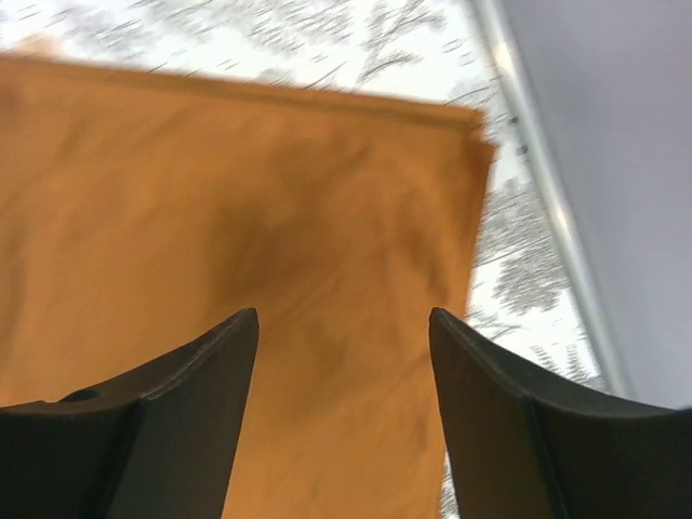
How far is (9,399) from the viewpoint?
8.79 inches

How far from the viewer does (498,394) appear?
3.26 inches

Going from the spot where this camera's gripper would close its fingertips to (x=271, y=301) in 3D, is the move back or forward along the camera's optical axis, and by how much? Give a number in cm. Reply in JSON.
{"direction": "forward", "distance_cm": 9.1}

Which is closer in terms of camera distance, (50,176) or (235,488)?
(50,176)

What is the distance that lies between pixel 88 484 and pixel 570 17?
0.905ft

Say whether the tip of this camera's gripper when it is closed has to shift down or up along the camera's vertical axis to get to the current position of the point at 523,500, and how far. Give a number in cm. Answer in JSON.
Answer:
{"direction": "down", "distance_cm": 2.2}

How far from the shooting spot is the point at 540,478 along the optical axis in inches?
2.58

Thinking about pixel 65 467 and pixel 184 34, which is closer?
pixel 65 467

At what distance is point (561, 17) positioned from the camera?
22.6 cm

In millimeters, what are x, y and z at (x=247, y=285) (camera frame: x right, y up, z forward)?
(-55, -12, 235)

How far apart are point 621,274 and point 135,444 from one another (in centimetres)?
30.1

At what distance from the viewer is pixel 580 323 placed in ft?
0.939

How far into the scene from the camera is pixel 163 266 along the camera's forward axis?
8.87 inches

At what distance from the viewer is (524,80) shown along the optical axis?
0.250 metres

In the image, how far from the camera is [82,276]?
218 millimetres

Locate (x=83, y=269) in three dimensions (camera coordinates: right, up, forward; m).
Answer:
(-0.136, -0.003, 0.218)

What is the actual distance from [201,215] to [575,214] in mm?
230

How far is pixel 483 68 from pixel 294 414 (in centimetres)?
23.2

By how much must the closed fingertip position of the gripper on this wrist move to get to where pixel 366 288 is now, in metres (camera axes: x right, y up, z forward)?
(0.013, 0.005, 0.102)

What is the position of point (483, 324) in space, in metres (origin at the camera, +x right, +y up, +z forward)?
(0.088, -0.039, 0.272)

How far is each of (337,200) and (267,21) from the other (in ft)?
0.325

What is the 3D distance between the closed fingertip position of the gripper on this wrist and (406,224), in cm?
11.5

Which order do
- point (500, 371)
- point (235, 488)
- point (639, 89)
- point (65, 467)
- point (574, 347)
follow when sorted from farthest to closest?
point (574, 347) → point (235, 488) → point (639, 89) → point (500, 371) → point (65, 467)

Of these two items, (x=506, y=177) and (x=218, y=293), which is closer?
(x=218, y=293)

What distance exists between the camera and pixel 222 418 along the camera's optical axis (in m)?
0.110

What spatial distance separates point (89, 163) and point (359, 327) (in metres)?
0.169

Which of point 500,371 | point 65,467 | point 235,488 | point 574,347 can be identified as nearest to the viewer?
point 65,467
